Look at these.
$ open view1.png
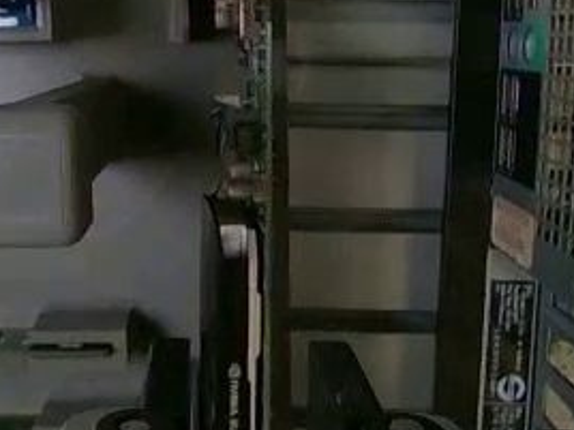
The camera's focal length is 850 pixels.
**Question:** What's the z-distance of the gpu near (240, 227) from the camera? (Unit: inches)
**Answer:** 9.5

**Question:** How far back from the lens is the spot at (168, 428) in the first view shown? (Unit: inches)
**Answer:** 4.4

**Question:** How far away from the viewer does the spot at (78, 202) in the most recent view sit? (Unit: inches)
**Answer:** 6.8

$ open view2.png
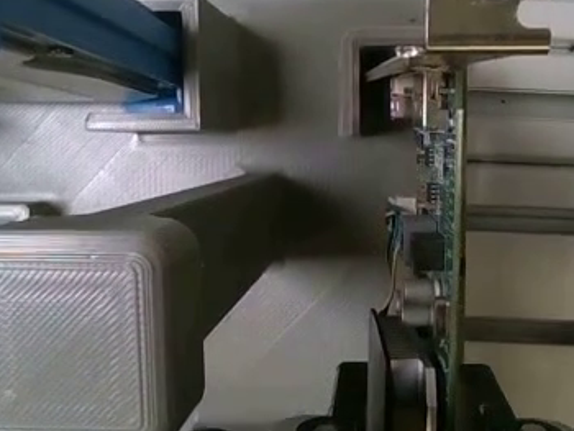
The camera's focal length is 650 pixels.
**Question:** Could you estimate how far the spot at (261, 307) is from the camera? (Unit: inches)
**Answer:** 8.9

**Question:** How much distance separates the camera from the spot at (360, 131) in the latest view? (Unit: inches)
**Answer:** 7.1

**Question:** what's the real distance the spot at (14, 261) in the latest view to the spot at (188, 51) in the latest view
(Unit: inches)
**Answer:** 4.3

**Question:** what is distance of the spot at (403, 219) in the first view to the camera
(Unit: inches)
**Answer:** 12.9

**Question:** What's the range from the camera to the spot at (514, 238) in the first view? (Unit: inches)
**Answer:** 11.4

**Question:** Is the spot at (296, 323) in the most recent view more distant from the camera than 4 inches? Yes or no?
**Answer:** Yes

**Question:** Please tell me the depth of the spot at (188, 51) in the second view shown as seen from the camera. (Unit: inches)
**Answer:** 7.2

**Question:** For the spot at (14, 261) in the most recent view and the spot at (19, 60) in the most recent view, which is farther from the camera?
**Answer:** spot at (19, 60) in the most recent view

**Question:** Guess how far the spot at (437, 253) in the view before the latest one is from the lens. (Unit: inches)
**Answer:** 13.0

